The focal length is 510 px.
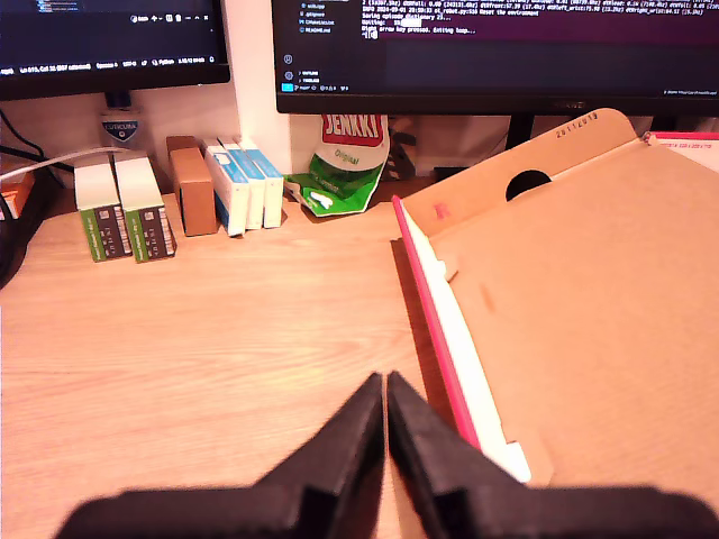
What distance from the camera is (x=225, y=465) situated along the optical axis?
25.9 cm

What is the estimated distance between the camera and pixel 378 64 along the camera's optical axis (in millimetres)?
428

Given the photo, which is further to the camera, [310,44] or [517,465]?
[310,44]

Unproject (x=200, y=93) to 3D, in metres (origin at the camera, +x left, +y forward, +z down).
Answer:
(0.164, 0.489, -0.179)

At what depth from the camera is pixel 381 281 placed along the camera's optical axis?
0.408 meters

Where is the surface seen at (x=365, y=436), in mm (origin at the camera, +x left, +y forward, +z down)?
(1, 96, 30)

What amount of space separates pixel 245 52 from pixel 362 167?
151 mm

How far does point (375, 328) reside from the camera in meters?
0.357

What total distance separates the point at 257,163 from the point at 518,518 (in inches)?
18.09

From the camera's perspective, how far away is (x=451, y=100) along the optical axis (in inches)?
18.07

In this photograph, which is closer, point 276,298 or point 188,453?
point 188,453

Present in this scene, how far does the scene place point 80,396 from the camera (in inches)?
11.54

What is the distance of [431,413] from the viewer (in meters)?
0.106

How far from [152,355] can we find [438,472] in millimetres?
286

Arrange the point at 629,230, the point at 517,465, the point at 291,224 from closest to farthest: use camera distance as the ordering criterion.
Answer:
1. the point at 517,465
2. the point at 629,230
3. the point at 291,224

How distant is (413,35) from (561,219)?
0.195 meters

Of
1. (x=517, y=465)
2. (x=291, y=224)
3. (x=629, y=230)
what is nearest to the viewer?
(x=517, y=465)

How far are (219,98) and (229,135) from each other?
0.127ft

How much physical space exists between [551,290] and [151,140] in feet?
1.325

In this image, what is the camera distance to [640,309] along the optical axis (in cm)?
28.8

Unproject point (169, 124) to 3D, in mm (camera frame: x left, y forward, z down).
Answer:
(199, 500, -153)

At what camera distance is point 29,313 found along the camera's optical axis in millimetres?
354

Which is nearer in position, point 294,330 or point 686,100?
point 294,330
